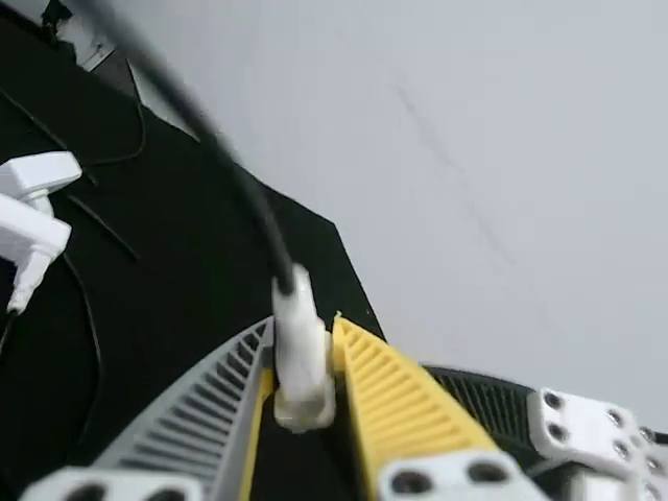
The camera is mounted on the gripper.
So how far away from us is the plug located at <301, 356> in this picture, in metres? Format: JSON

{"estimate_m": 0.109}

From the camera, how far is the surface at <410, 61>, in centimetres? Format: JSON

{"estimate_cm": 66.4}

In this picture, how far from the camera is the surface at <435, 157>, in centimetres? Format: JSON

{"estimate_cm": 66.0}

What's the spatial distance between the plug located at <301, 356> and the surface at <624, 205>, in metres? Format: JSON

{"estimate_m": 0.601}

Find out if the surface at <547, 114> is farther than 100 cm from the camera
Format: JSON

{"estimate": false}

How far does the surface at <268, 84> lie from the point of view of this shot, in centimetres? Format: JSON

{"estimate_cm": 74.9}

